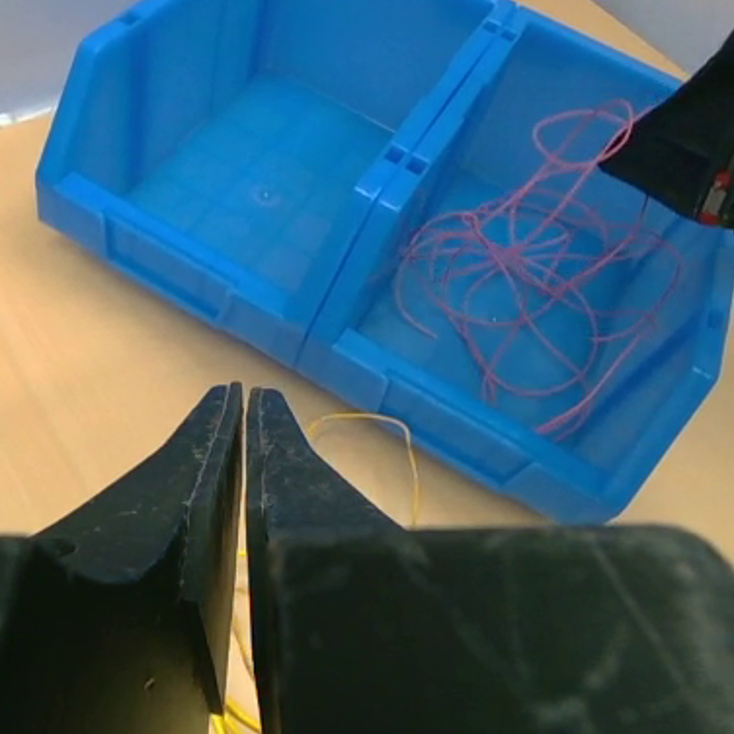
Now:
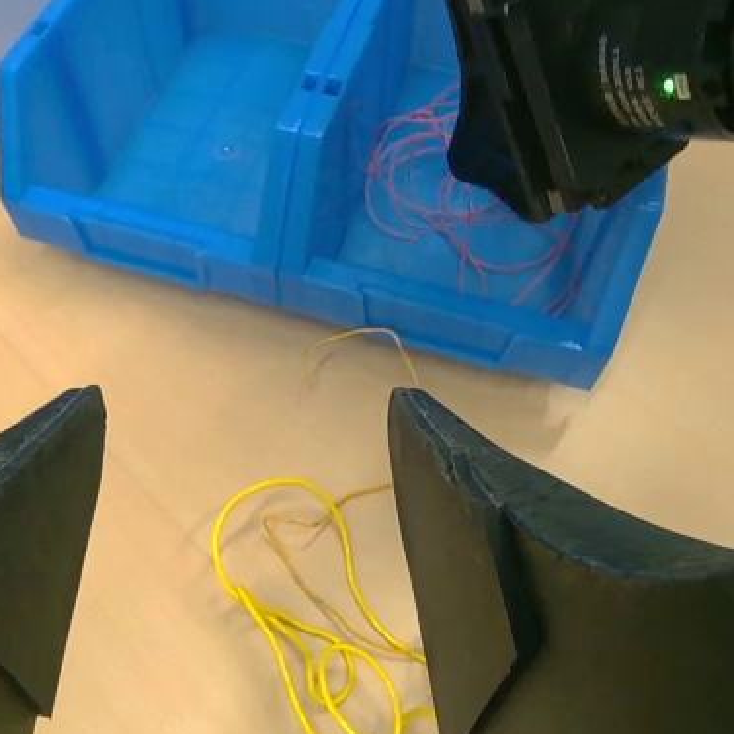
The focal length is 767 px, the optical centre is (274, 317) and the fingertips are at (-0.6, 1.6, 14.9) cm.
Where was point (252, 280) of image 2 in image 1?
[276, 333]
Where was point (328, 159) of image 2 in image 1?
[393, 235]
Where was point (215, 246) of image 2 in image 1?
[247, 289]
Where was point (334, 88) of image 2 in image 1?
[418, 168]
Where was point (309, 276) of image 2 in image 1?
[339, 346]
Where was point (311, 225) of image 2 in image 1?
[357, 296]
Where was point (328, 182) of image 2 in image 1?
[383, 257]
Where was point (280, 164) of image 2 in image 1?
[345, 227]
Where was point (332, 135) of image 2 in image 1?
[403, 213]
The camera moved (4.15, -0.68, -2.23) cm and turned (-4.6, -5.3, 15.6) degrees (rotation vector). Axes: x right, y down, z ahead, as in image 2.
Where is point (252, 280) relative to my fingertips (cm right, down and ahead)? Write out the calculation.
Match in image 1: (276, 333)
Lens distortion: small
Without the rotation = (276, 333) rotated by (4.6, 5.3, -15.6) degrees = (342, 261)
Shift in x = 342 - 252 = 90 px
Pixels from centre = 342 - 274 = 68 px
Depth = (focal length · move right - pixels from centre · move ahead) / shift = (767 · 4.15 - 68 · (-2.23)) / 90 = (3183.05 - (-151.64)) / 90 = 3334.69 / 90 = 37.1 cm
Right of the camera = (x - centre x) · depth / focal length = (252 - 274) · 37.1 / 767 = -1.1 cm
Down from the camera = (y - centre y) · depth / focal length = (280 - 317) · 37.1 / 767 = -1.8 cm
Offset = (right, down, depth) - fingertips = (-1.1, -1.8, 37.1) - (-0.6, 1.6, 14.9) = (-0.5, -3.4, 22.2) cm
Would the fingertips close on that exact spot? no
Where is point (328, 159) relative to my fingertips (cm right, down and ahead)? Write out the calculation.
Match in image 1: (393, 235)
Lens distortion: small
Without the rotation = (393, 235) rotated by (4.6, 5.3, -15.6) degrees = (432, 131)
Shift in x = 432 - 328 = 104 px
Pixels from centre = 432 - 274 = 158 px
Depth = (focal length · move right - pixels from centre · move ahead) / shift = (767 · 4.15 - 158 · (-2.23)) / 104 = (3183.05 - (-352.34)) / 104 = 3535.39 / 104 = 34.0 cm
Right of the camera = (x - centre x) · depth / focal length = (328 - 274) · 34.0 / 767 = 2.4 cm
Down from the camera = (y - centre y) · depth / focal length = (159 - 317) · 34.0 / 767 = -7.0 cm
Offset = (right, down, depth) - fingertips = (2.4, -7.0, 34.0) - (-0.6, 1.6, 14.9) = (3.0, -8.6, 19.1) cm
Would the fingertips close on that exact spot? no
